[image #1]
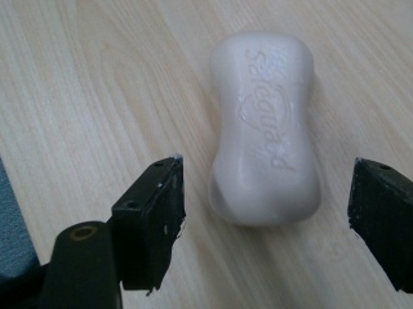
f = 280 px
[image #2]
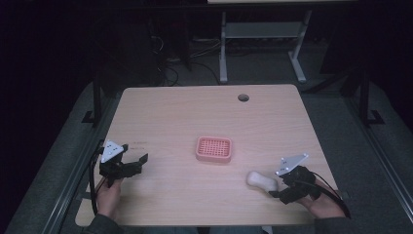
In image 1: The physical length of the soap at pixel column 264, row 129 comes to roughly 3.5 inches.
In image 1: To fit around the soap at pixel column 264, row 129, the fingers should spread 1.5 inches.
